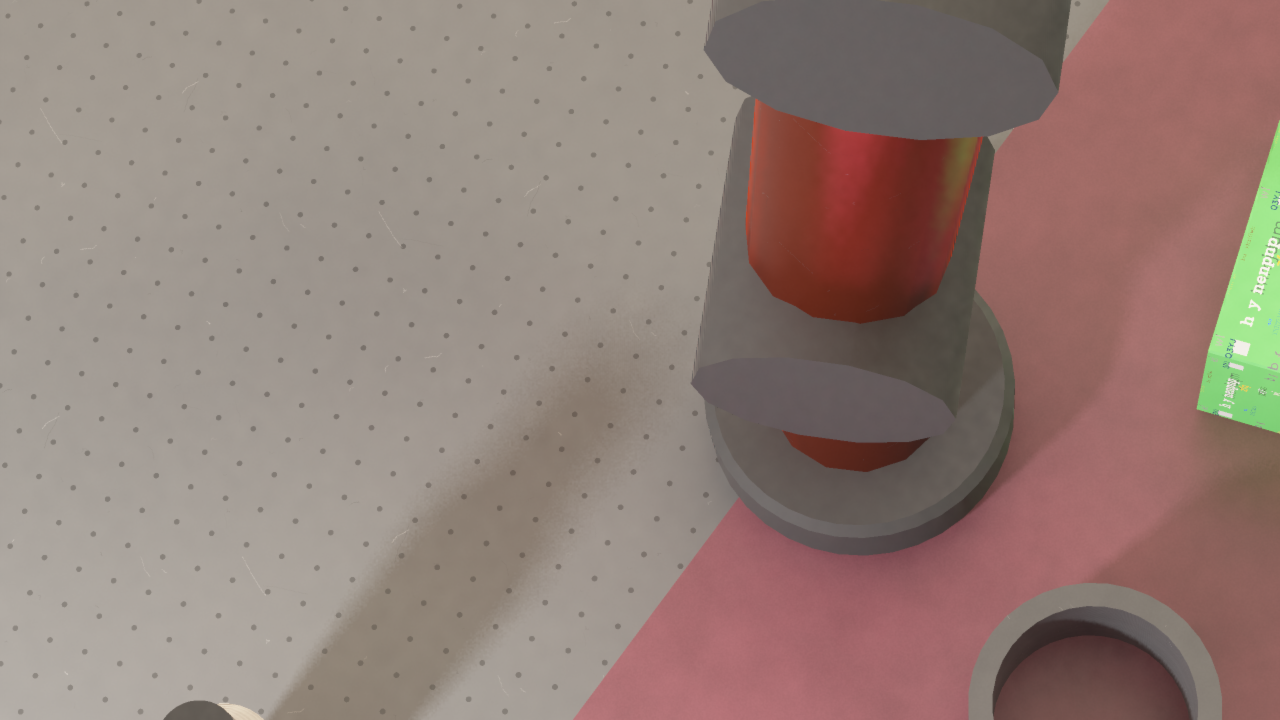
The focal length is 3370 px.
How far is the spot at pixel (438, 182) located from the spot at pixel (861, 415) (metres)?
0.29 metres
how far is the spot at pixel (759, 273) from the spot at pixel (599, 471) in real life
Measure in metres.
0.23 metres
From the camera's viewpoint, is the spot at pixel (103, 34) closer in than the spot at pixel (759, 273)? (yes/no)
no
Depth estimate for the spot at pixel (438, 182), please. Measure in metres.
1.40 metres
distance from the spot at pixel (918, 500) to the spot at pixel (239, 719) (metres)?
0.27 metres
